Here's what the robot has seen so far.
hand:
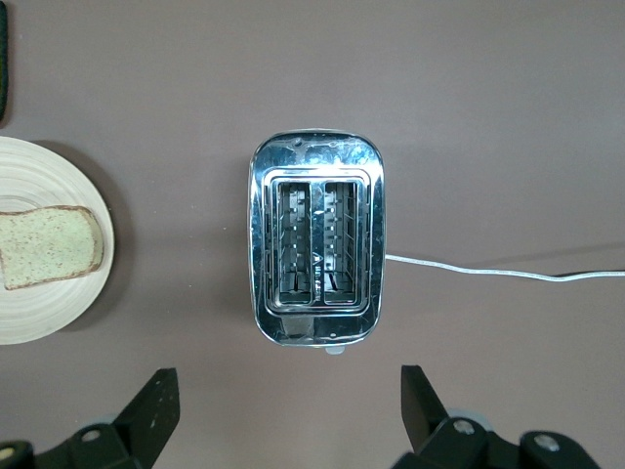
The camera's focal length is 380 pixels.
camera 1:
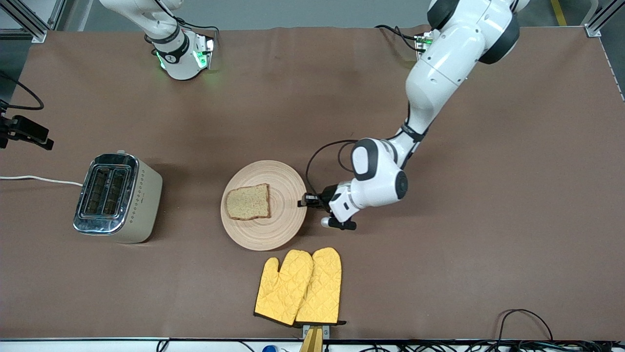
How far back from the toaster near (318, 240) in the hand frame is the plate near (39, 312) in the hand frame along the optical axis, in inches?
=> 6.3
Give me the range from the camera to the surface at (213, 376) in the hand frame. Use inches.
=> 24.9
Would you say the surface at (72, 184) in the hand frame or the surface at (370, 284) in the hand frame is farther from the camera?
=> surface at (72, 184) in the hand frame
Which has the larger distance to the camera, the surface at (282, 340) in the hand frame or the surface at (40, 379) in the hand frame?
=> surface at (40, 379) in the hand frame
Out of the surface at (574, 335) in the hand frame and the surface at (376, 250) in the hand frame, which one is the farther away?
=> surface at (574, 335) in the hand frame
